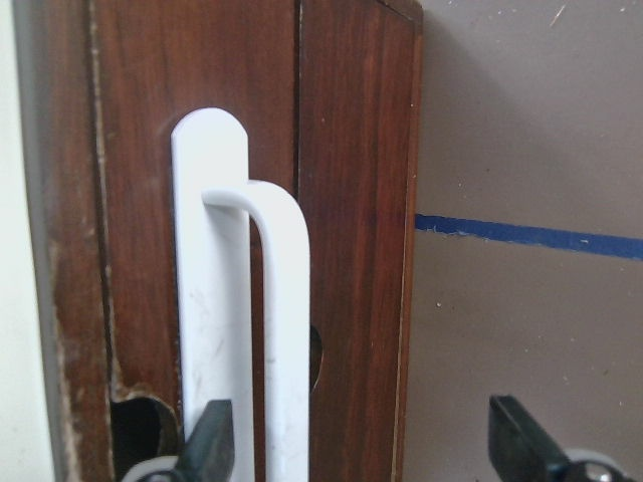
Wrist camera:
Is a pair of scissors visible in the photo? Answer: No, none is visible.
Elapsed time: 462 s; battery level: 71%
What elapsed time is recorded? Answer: 462 s
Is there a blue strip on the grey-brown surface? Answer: Yes, there is.
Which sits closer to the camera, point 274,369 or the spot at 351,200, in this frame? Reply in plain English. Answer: Point 274,369 and the spot at 351,200 differ in depth, and the closer of them is point 274,369.
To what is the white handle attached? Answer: The white handle is attached to the reddish-brown wooden surface.
